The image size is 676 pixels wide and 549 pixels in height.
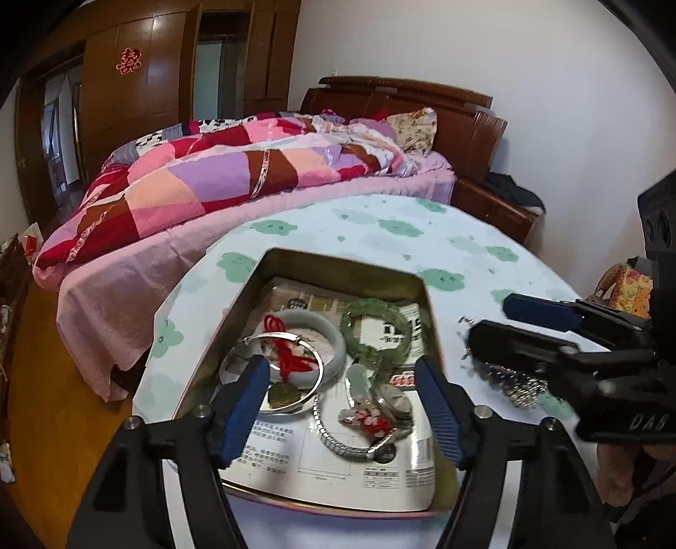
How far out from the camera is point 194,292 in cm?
23.1

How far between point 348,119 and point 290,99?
1615mm

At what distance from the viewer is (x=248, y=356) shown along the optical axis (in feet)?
0.614

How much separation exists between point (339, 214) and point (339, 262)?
0.183 m

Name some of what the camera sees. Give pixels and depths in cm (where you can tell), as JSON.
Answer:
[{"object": "pale jade bangle", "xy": [333, 338]}, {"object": "bed", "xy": [211, 168], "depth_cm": 66.2}, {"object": "silver bangle", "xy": [320, 372]}, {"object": "open pink metal tin", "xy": [295, 257], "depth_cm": 24.1}, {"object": "green bangle", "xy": [375, 338]}, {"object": "wristwatch", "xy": [397, 400], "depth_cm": 16.4}]

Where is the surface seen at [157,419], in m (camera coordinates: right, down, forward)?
(-0.134, 0.094, 0.138)

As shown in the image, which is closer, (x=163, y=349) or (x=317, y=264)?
(x=163, y=349)

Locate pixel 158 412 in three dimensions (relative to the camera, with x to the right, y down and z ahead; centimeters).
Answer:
(-13.5, 9.0, 14.2)

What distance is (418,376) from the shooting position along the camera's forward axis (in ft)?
0.365

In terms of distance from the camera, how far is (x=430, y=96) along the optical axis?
1.396 meters

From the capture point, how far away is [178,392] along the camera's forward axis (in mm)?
157

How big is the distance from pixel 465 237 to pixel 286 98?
3.510 metres

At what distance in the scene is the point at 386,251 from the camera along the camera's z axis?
33.8cm

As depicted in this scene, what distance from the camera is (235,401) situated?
0.080 metres

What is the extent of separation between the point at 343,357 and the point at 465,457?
0.140 m

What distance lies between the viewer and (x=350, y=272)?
243mm

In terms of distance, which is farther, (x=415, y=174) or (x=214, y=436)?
(x=415, y=174)

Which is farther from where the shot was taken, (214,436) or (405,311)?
(405,311)
